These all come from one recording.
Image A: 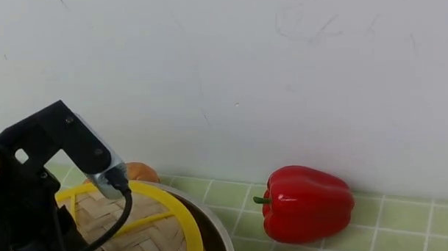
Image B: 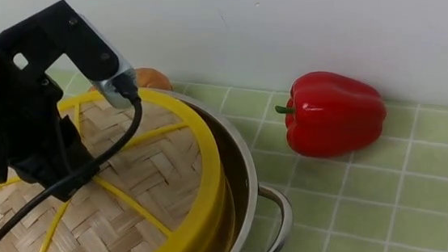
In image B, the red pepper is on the right.
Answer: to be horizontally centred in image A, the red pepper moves left.
